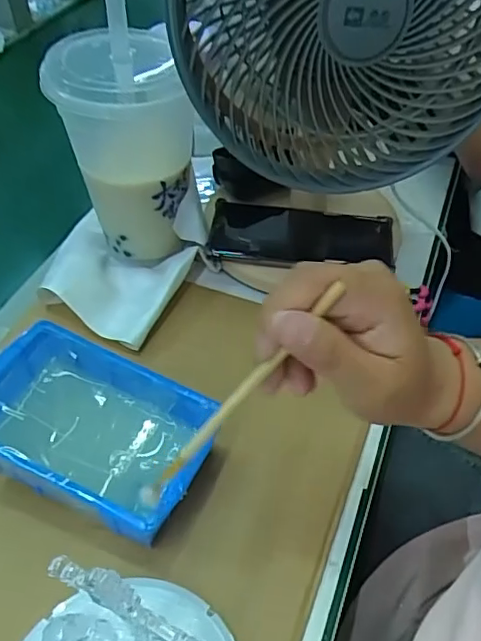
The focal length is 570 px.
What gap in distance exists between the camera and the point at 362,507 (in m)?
0.382

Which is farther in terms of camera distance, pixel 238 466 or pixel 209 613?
pixel 238 466

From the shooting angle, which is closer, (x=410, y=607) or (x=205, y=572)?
(x=205, y=572)

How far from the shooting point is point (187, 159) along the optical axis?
484 millimetres

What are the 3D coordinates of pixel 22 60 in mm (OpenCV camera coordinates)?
(-312, -371, 886)

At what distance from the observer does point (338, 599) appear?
34.0cm

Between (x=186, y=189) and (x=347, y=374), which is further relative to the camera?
(x=186, y=189)

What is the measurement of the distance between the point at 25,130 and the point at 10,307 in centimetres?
47.7

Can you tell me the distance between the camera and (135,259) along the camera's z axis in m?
0.535

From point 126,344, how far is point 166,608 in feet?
0.691

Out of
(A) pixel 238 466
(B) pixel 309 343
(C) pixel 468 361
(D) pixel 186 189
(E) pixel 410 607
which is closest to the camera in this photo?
(B) pixel 309 343

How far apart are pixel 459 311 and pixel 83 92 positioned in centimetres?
67.9

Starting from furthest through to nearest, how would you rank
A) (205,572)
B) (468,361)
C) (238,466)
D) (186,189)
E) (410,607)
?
(186,189), (410,607), (238,466), (205,572), (468,361)

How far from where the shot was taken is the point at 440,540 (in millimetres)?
437

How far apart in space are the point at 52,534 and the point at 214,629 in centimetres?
12.3

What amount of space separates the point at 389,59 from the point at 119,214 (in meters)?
0.247

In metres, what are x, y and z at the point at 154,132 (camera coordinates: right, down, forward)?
(-0.062, -0.137, 0.441)

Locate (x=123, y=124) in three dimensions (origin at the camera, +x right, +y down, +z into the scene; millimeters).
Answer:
(-81, -137, 424)

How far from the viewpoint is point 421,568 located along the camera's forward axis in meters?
0.435

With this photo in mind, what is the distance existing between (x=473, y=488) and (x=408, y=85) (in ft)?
1.038

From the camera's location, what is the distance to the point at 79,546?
36.4cm

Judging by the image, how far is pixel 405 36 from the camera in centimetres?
35.4

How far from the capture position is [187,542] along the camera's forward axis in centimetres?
35.6
